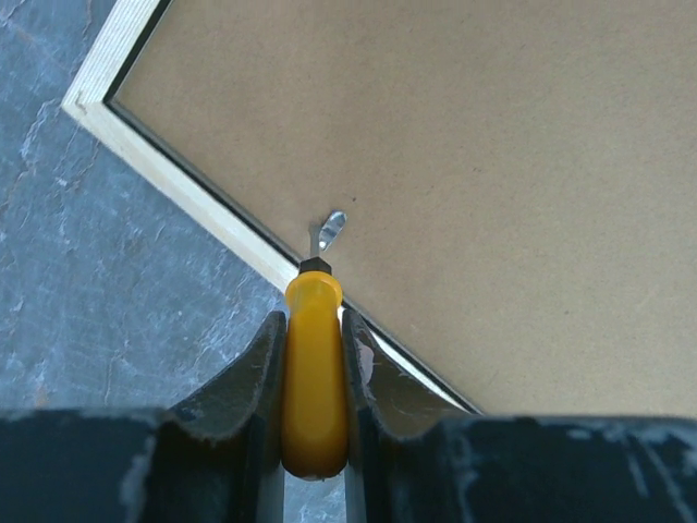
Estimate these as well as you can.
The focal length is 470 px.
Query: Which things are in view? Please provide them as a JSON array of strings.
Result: ["screwdriver with a yellow handle", "light-coloured frame", "brown backing board", "small metal clip", "blue-grey mottled surface", "dark gripper jaws"]
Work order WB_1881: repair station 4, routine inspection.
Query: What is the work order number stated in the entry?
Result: The work order number is WB_1881.
Query: Can you tell me which is farther away, the spot at 113,401 or the spot at 200,49?
Result: the spot at 113,401
Query: Does the spot at 652,364 lie farther from the camera than the yellow-handled screwdriver seen at 314,376? Write 1 for yes and 0 for no.
Result: 1
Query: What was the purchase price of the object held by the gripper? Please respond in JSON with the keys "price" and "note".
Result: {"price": null, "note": "The purchase price cannot be determined from the photo."}
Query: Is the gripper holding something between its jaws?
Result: Yes, the gripper is holding an object between its jaws.
Query: Please tell me the depth of the spot at 144,207 as seen from the camera. Round it. Write numbers in words.
Result: twenty-four centimetres
